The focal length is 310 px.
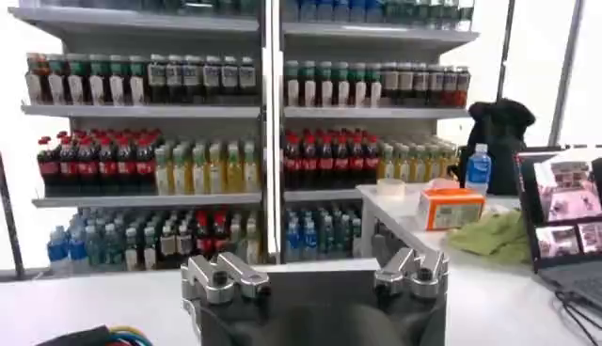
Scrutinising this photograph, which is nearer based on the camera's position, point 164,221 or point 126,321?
point 126,321

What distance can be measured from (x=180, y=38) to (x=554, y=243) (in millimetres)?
1569

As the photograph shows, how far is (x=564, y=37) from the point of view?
6.702 ft

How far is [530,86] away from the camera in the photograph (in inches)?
81.68

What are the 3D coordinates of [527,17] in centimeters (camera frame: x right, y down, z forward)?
(141.1, -102.3, 195.4)

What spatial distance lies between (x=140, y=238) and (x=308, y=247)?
72.7cm

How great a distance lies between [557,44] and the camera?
204.6cm

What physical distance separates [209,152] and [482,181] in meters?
1.036

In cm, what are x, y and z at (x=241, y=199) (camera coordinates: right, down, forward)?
(-26.7, 8.8, 131.2)

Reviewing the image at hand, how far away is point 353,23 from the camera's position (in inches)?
52.37

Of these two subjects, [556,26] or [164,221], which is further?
[556,26]

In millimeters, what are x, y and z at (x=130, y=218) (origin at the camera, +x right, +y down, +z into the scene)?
(-802, 182, 1422)

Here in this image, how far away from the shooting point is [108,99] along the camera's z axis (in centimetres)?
123.3

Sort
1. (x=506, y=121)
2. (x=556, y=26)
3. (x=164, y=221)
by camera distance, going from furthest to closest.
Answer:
(x=556, y=26) → (x=164, y=221) → (x=506, y=121)

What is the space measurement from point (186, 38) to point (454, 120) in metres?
1.434

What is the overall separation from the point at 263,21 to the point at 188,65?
1.175 ft

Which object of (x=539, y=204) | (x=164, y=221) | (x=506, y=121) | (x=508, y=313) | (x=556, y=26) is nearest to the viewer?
(x=508, y=313)

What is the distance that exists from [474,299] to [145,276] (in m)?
0.577

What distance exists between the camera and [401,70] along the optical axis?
1.370m

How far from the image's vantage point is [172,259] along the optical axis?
52.78 inches

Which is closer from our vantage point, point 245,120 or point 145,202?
point 145,202

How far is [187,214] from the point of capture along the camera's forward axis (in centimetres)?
147.4

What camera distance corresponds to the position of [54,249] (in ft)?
4.127
